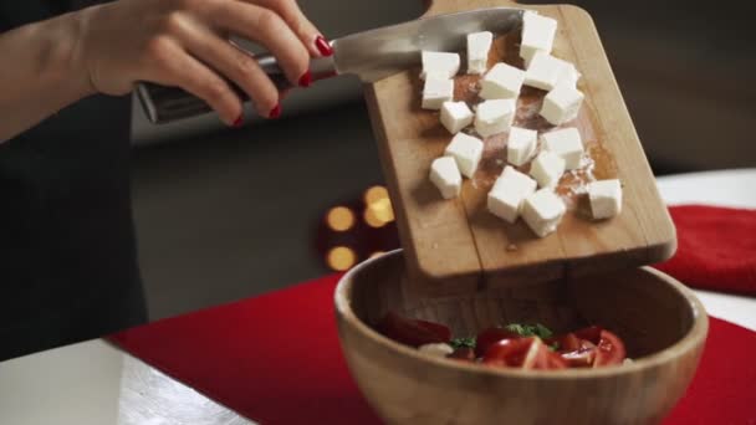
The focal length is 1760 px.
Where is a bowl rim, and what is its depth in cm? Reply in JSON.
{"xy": [505, 372], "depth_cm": 96.0}
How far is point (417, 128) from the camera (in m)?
1.161
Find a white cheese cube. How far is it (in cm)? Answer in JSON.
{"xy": [510, 194], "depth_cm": 109.5}
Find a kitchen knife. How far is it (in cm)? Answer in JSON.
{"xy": [350, 56], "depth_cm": 117.1}
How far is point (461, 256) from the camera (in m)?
1.083
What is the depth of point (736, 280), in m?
1.254
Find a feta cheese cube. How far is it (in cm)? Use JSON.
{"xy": [550, 72], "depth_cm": 117.1}
